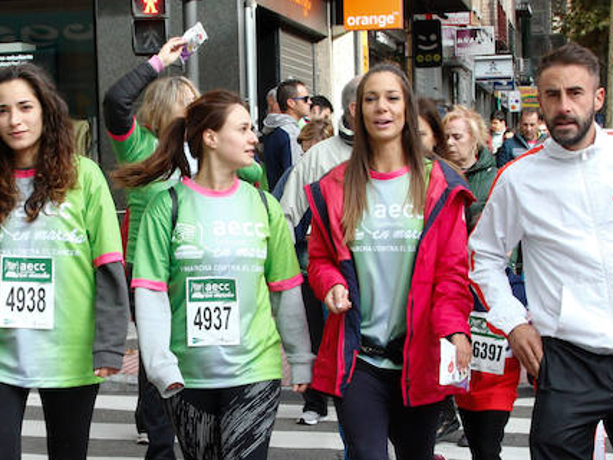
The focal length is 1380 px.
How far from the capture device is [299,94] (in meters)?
9.81

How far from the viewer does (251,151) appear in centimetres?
460

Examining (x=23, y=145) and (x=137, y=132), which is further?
(x=137, y=132)

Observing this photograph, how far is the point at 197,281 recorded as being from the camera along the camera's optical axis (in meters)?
4.42

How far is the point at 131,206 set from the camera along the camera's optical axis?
6524mm

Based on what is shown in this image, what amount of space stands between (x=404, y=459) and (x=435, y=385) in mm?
390

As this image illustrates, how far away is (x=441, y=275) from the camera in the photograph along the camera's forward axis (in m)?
4.51

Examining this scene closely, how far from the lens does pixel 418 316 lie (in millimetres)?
4473

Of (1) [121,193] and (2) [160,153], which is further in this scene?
(1) [121,193]

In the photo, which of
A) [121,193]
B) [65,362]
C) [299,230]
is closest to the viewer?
[65,362]

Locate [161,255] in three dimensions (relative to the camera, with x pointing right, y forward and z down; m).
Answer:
(-0.47, 4.42, 0.08)

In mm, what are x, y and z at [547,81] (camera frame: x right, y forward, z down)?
(728, 4234, -448)

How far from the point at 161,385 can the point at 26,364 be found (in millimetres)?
421

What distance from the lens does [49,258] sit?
14.1 ft

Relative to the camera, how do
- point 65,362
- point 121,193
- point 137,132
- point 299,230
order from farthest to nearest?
point 121,193, point 137,132, point 299,230, point 65,362

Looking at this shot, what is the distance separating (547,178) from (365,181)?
63 cm

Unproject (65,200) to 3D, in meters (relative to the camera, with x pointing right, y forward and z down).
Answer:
(-0.76, 4.34, -0.09)

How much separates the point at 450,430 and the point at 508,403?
1.87m

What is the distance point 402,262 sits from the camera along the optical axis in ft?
14.8

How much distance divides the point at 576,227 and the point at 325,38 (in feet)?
53.7

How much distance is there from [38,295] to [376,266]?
1.10 metres

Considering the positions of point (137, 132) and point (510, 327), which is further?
point (137, 132)

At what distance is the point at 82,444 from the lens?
4.34 m
